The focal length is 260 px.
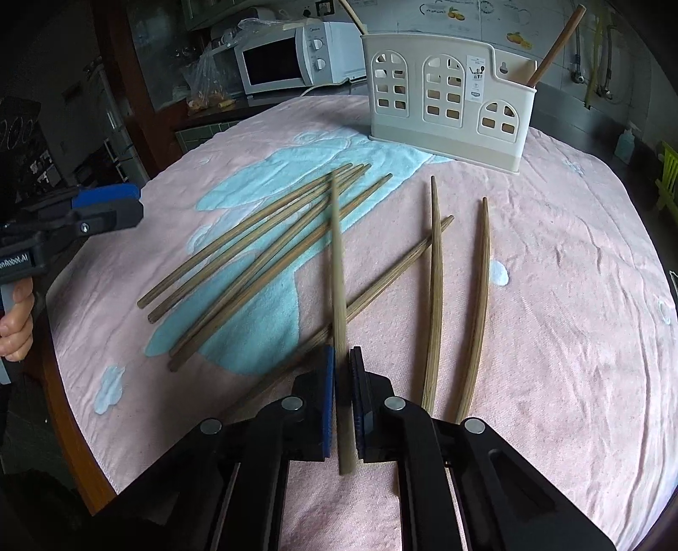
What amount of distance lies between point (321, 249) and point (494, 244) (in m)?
0.13

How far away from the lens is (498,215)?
18.5cm

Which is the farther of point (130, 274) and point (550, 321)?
point (130, 274)

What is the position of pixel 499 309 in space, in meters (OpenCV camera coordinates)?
(0.097, 0.013, 0.135)

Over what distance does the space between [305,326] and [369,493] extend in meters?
0.10

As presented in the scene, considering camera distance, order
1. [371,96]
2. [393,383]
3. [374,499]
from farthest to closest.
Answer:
[371,96] → [393,383] → [374,499]

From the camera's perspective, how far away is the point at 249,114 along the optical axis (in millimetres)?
696

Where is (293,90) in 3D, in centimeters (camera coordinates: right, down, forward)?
(-15.5, -69.3, 71.3)

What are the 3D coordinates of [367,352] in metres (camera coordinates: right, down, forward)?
(0.015, 0.033, 0.133)

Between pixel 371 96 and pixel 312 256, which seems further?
pixel 371 96

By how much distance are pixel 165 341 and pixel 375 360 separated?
0.458ft

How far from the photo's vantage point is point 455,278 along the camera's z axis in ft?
0.50

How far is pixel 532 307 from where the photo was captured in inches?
5.18

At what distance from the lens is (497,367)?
0.379 ft

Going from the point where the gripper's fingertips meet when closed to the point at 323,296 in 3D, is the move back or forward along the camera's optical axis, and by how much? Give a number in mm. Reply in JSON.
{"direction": "forward", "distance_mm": 28}

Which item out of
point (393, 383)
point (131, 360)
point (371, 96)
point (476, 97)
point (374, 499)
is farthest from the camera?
point (371, 96)

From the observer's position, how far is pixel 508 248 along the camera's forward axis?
162 millimetres

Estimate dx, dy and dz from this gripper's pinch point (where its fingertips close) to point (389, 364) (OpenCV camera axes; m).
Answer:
(0.025, 0.002, -0.002)

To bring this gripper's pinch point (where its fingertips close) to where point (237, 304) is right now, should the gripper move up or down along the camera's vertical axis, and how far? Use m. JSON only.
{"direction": "up", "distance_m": 0.026}

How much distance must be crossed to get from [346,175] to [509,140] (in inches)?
7.20

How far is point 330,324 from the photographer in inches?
5.66

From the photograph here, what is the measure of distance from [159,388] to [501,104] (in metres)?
0.38

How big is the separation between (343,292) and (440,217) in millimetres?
103

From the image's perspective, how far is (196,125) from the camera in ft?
2.70

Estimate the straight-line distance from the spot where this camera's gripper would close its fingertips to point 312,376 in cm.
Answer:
3.4

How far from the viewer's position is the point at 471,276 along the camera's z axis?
0.499 ft

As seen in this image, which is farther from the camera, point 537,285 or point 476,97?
point 476,97
